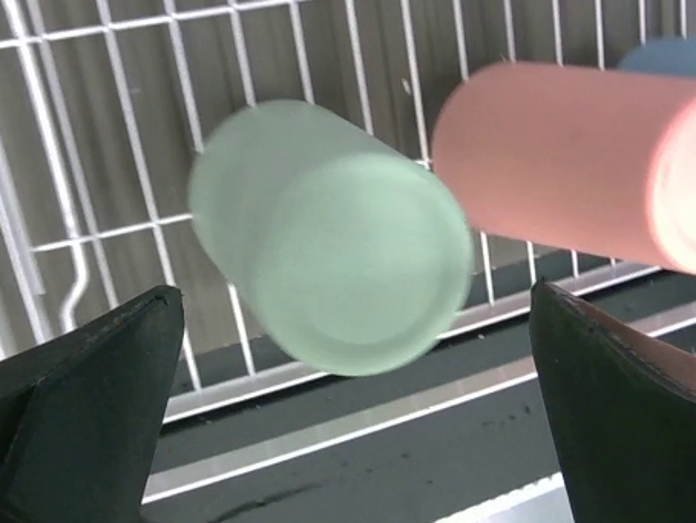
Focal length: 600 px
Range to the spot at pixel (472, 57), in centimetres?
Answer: 33.1
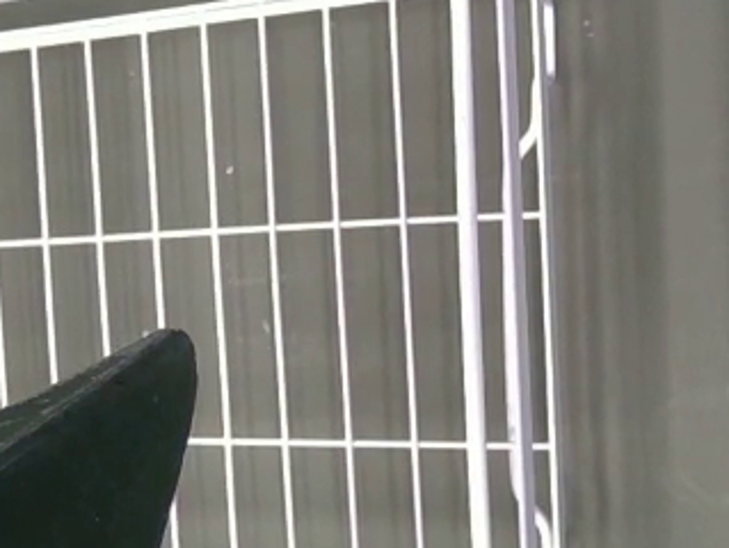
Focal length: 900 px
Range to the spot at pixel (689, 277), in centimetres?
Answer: 34.1
